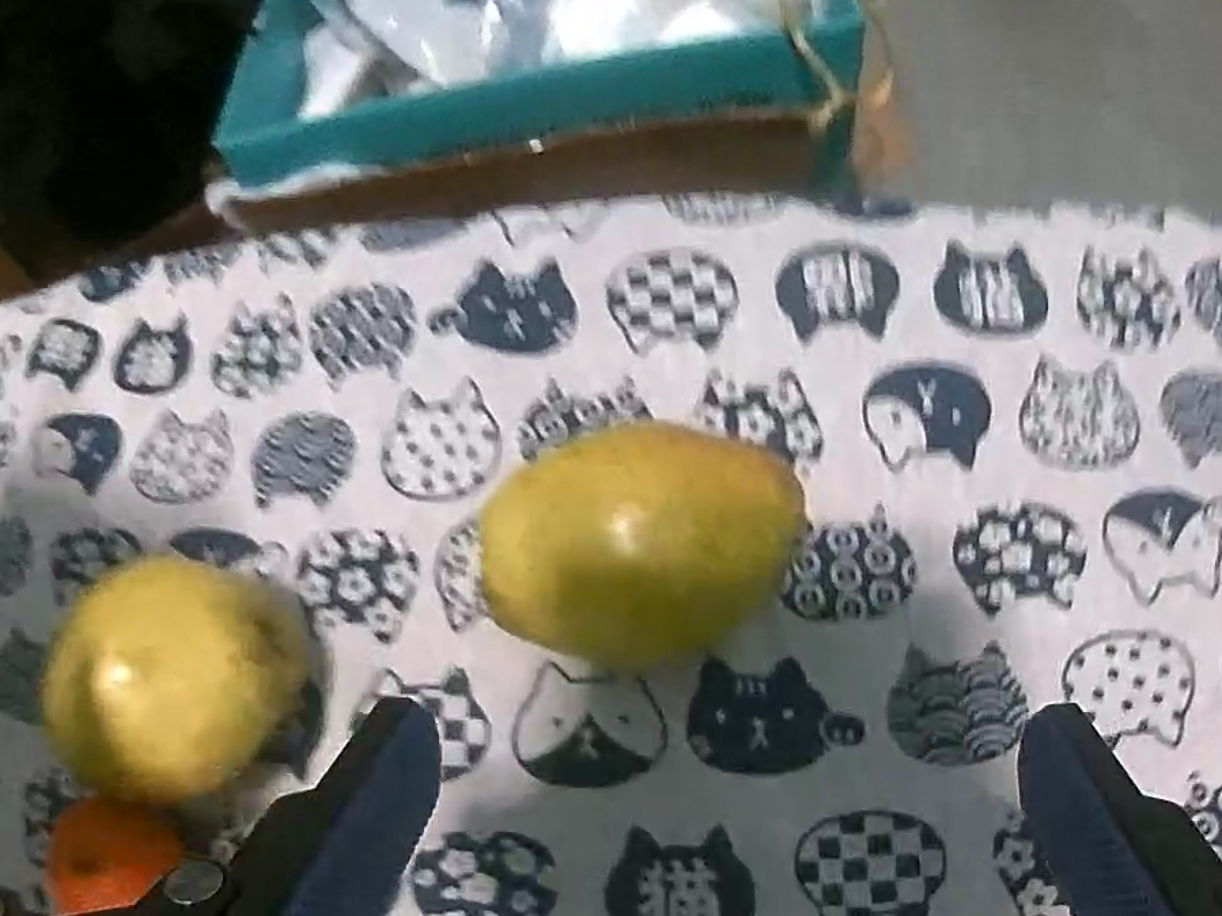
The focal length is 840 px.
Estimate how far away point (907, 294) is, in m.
0.257
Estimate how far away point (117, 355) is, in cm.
26.2
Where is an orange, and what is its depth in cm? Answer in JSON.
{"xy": [112, 850], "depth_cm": 16.2}
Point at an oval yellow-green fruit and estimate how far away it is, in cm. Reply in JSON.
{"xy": [632, 542], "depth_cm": 18.7}
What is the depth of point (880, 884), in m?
0.200
